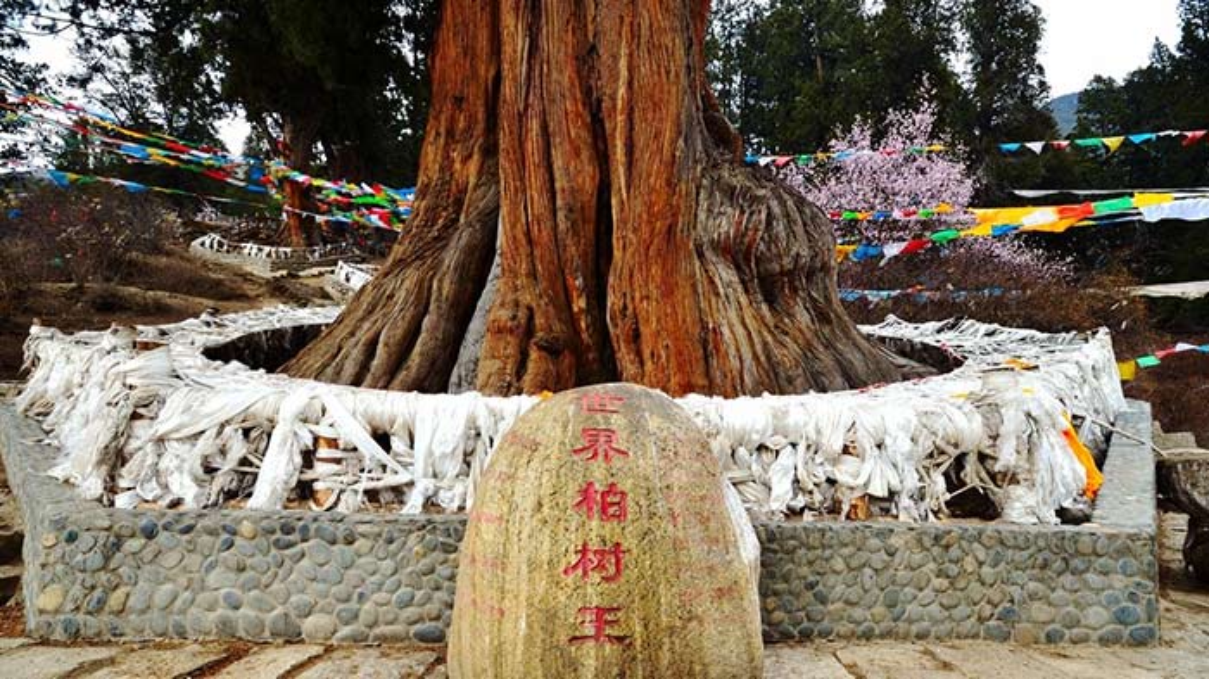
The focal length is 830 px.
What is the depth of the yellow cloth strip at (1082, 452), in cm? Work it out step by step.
Endpoints: (1065, 415), (1094, 500)
True size ≈ 36.7 cm
Apparent size = sqrt((1094 - 1065)^2 + (500 - 415)^2) = 90 px
Depth = focal length * true size / apparent size = 830 * 36.7 / 90 = 338.5 cm
